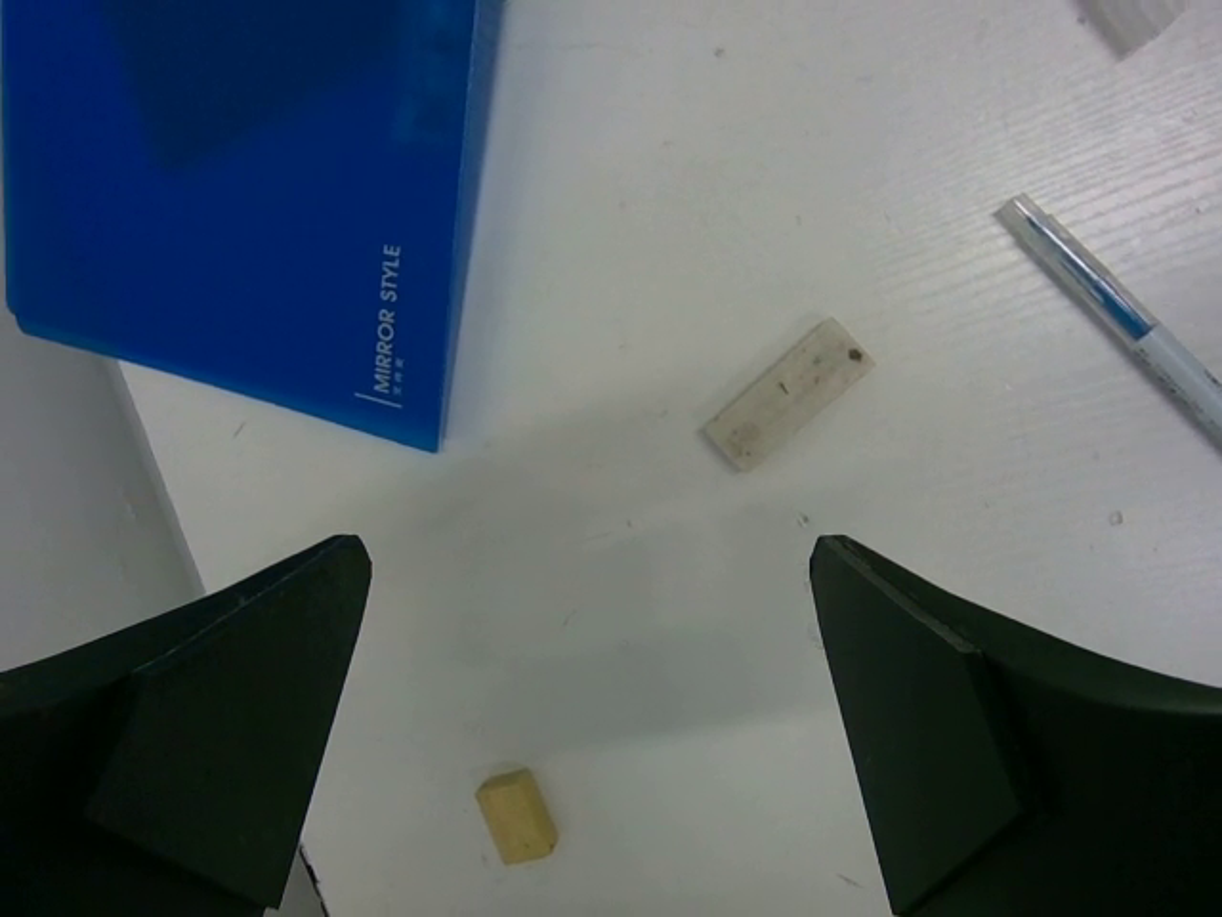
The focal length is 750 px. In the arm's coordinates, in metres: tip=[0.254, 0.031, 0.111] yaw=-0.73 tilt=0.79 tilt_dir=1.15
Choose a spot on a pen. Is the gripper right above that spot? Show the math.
Pen: pixel (1093, 285)
Spot straight below the gripper: (699, 470)
Gap right in the picture ≈ 0.116 m
Gap up in the picture ≈ 0.058 m
Picture right, in the arm's axes = (cos(yaw), sin(yaw)) = (cos(-0.73), sin(-0.73)) = (0.745, -0.667)
Picture up, in the arm's axes = (-sin(yaw), cos(yaw)) = (0.667, 0.745)
Move = gap right · picture right + gap up · picture up = 0.116 · (0.745, -0.667) + 0.058 · (0.667, 0.745) = (0.125, -0.034) m
Target = tip + move = (0.254, 0.031) + (0.125, -0.034) = (0.379, -0.003) m
Length of the move = √(0.125² + (-0.034)²) = 0.130 m
Lined up (within 0.02 m)? 0.130 ≥ 0.02, so no
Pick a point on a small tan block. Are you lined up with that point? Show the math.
Small tan block: pixel (516, 812)
Spot straight below the gripper: (699, 470)
Gap right in the picture ≈ -0.070 m
Gap up in the picture ≈ -0.138 m
Picture right, in the arm's axes = (cos(yaw), sin(yaw)) = (cos(-0.73), sin(-0.73)) = (0.745, -0.667)
Picture up, in the arm's axes = (-sin(yaw), cos(yaw)) = (0.667, 0.745)
Move = gap right · picture right + gap up · picture up = -0.070 · (0.745, -0.667) + (-0.138) · (0.667, 0.745) = (-0.144, -0.056) m
Target = tip + move = (0.254, 0.031) + (-0.144, -0.056) = (0.110, -0.025) m
Length of the move = √((-0.144)² + (-0.056)²) = 0.155 m
Lined up (within 0.02 m)? 0.155 ≥ 0.02, so no
